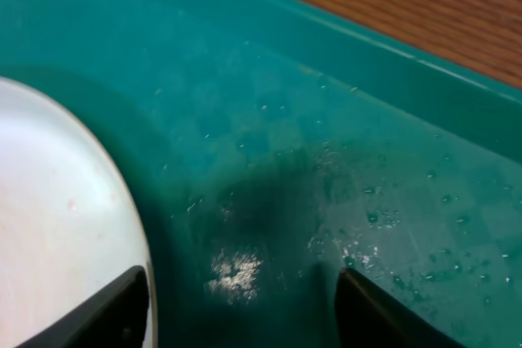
Is the teal tray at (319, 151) less than 10 centimeters away from the gripper tips or not?
(a) No
(b) Yes
b

lateral delta fingertips to the white plate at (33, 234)
(a) right: 8.3 centimeters
(b) left: 8.3 centimeters
b

Tool tip moves 6 centimeters along its heading. Still short of the white plate afterwards?
(a) No
(b) Yes
a

